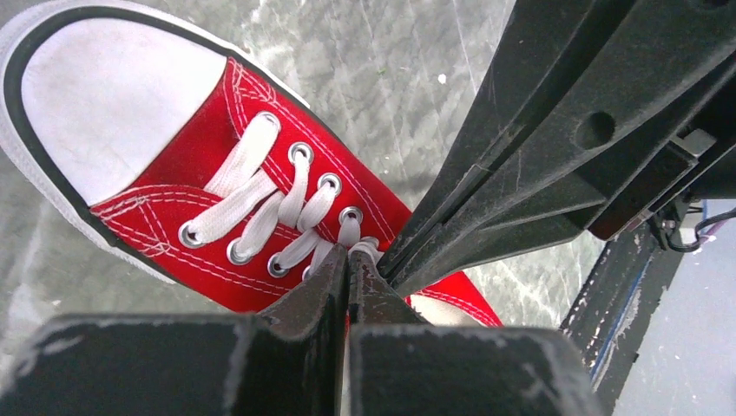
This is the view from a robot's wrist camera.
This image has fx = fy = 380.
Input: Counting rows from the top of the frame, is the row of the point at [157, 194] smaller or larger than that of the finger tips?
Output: smaller
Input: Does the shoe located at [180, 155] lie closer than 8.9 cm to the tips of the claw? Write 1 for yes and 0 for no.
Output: 1
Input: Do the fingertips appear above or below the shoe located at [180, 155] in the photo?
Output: below
